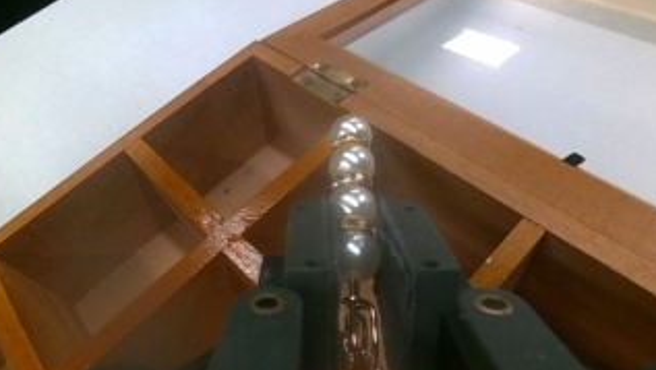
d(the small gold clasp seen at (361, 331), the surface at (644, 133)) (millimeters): 165
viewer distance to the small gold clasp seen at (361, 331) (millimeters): 83
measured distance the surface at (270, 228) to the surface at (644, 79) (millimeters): 176
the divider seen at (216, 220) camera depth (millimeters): 136
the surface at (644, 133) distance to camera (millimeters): 185
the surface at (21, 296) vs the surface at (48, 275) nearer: surface at (21, 296)
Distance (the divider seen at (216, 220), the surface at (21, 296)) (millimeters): 71
